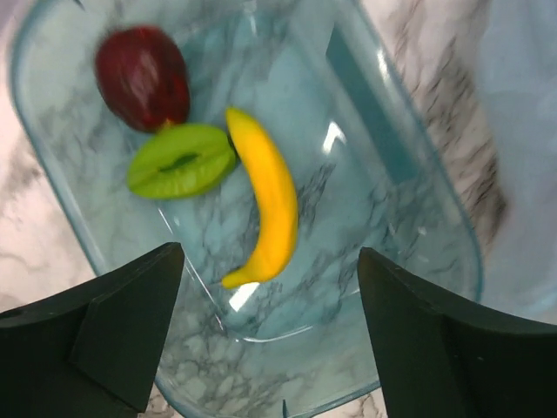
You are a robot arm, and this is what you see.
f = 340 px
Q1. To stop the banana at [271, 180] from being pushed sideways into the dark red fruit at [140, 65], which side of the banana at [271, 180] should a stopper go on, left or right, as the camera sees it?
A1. left

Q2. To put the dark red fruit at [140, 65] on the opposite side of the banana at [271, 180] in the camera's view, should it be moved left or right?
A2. right

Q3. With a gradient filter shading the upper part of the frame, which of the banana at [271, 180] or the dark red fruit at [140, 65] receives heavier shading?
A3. the dark red fruit

